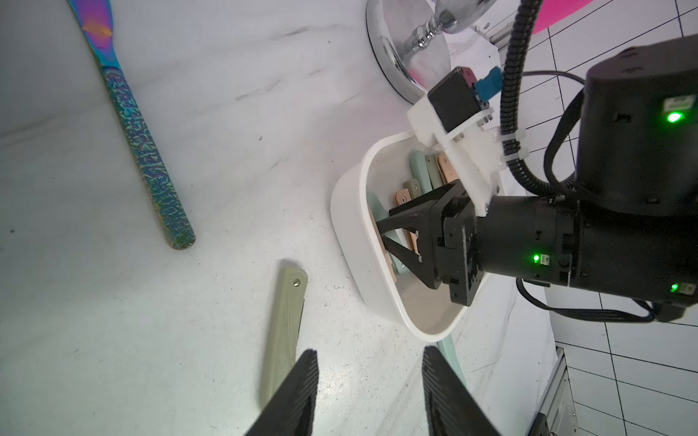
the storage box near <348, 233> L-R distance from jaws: 1.0 cm left
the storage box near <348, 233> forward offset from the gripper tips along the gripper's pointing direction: 10.8 cm
